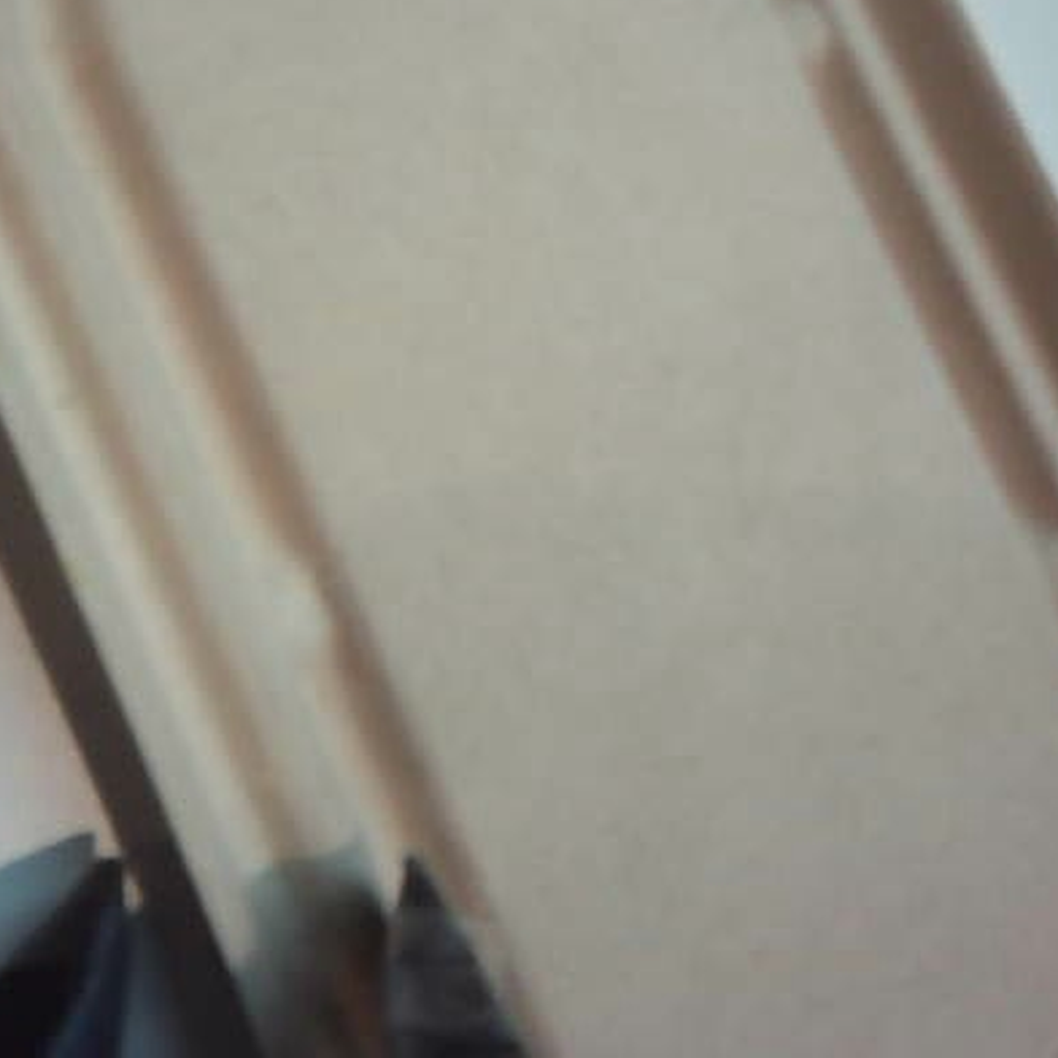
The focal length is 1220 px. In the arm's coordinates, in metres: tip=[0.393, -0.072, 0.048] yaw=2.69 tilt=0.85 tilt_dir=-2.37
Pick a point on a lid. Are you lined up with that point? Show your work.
Lid: pixel (614, 484)
Spot straight below the gripper: (243, 896)
Error right in the picture ~ 0.037 m
Error up in the picture ~ 0.039 m
Picture right, in the arm's axes = (cos(yaw), sin(yaw)) = (cos(2.69), sin(2.69)) = (-0.900, 0.436)
Picture up, in the arm's axes = (-sin(yaw), cos(yaw)) = (-0.436, -0.900)
Move = error right * picture right + error up * picture up = 0.037 * (-0.900, 0.436) + 0.039 * (-0.436, -0.900) = (-0.050, -0.019) m
Target = tip + move = (0.393, -0.072) + (-0.050, -0.019) = (0.343, -0.091) m
Distance to move = sqrt((-0.050)**2 + (-0.019)**2) = 0.053 m
Lined up (within 0.02 m)? 0.053 >= 0.02, so no
